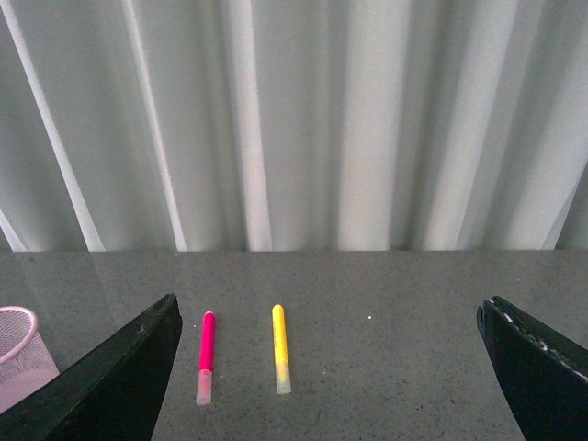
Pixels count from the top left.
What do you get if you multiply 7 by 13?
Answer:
91
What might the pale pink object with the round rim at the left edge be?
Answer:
A cup or similar container
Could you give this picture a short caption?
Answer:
Two bright marker-like sticks lie on a dark speckled surface in front of a pale curtain.
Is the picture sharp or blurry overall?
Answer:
Mostly sharp
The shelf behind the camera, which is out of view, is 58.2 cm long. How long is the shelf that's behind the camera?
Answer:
The shelf behind the camera is 58.2 cm long.
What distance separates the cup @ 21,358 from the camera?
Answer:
0.347 m
